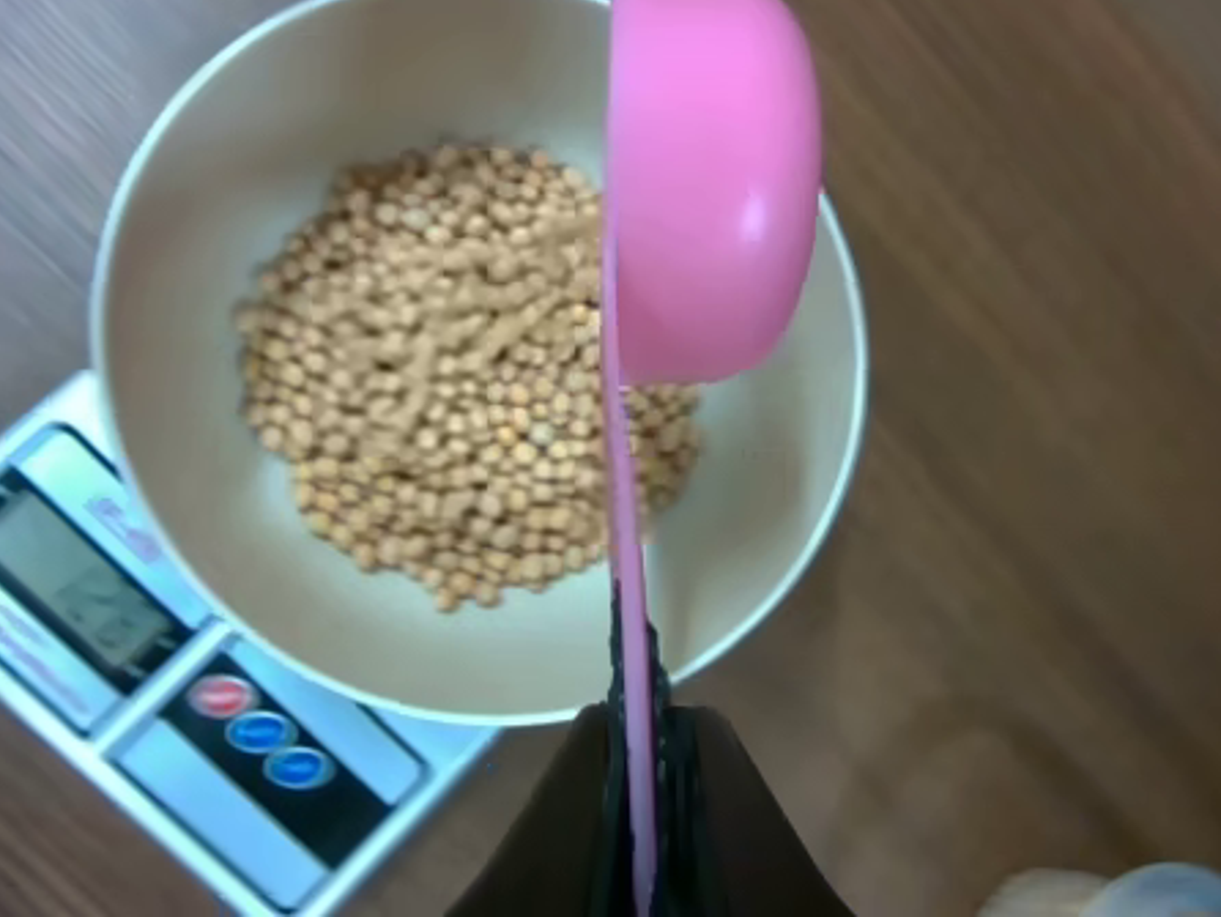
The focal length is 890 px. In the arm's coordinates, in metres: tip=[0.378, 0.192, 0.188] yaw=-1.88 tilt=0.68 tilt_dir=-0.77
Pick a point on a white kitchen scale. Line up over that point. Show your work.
White kitchen scale: pixel (275, 778)
Spot straight below the gripper: (480, 653)
Gap right in the image: about -0.046 m
Gap up in the image: about -0.038 m
Image right, in the arm's axes = (cos(yaw), sin(yaw)) = (cos(-1.88), sin(-1.88)) = (-0.304, -0.953)
Image up, in the arm's axes = (-sin(yaw), cos(yaw)) = (0.953, -0.304)
Move = gap right * image right + gap up * image up = -0.046 * (-0.304, -0.953) + (-0.038) * (0.953, -0.304) = (-0.022, 0.055) m
Target = tip + move = (0.378, 0.192) + (-0.022, 0.055) = (0.356, 0.247) m
Length of the move = sqrt((-0.022)^2 + 0.055^2) = 0.059 m
Lined up before moving (within 0.02 m)? 0.059 >= 0.02, so no
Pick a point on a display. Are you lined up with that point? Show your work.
Display: pixel (26, 537)
Spot straight below the gripper: (480, 653)
Gap right in the image: about -0.112 m
Gap up in the image: about 0.026 m
Image right, in the arm's axes = (cos(yaw), sin(yaw)) = (cos(-1.88), sin(-1.88)) = (-0.304, -0.953)
Image up, in the arm's axes = (-sin(yaw), cos(yaw)) = (0.953, -0.304)
Move = gap right * image right + gap up * image up = -0.112 * (-0.304, -0.953) + 0.026 * (0.953, -0.304) = (0.059, 0.099) m
Target = tip + move = (0.378, 0.192) + (0.059, 0.099) = (0.437, 0.291) m
Length of the move = sqrt(0.059^2 + 0.099^2) = 0.115 m
Lined up (within 0.02 m)? 0.115 >= 0.02, so no
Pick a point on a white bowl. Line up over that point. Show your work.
White bowl: pixel (409, 58)
Spot straight below the gripper: (480, 653)
Gap right in the image: about -0.024 m
Gap up in the image: about 0.142 m
Image right, in the arm's axes = (cos(yaw), sin(yaw)) = (cos(-1.88), sin(-1.88)) = (-0.304, -0.953)
Image up, in the arm's axes = (-sin(yaw), cos(yaw)) = (0.953, -0.304)
Move = gap right * image right + gap up * image up = -0.024 * (-0.304, -0.953) + 0.142 * (0.953, -0.304) = (0.143, -0.020) m
Target = tip + move = (0.378, 0.192) + (0.143, -0.020) = (0.521, 0.172) m
Length of the move = sqrt(0.143^2 + (-0.020)^2) = 0.144 m
Lined up before moving (within 0.02 m)? 0.144 >= 0.02, so no
